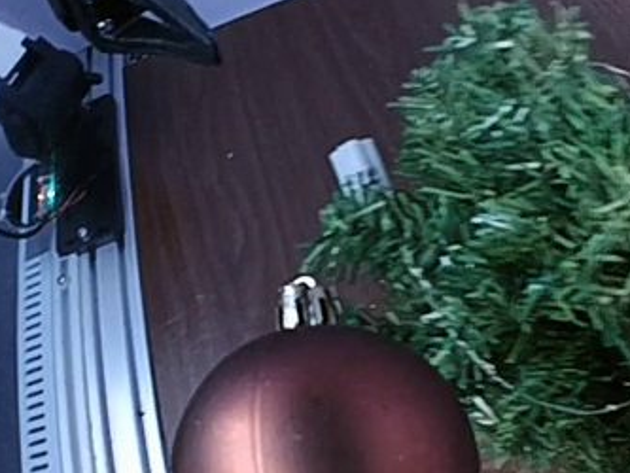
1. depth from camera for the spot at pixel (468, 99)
0.211 meters
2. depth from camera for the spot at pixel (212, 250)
0.529 meters
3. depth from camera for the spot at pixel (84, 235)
0.561 meters
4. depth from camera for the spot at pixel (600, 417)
0.209 meters
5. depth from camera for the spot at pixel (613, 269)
0.174 meters
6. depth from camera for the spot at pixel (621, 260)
0.171 meters
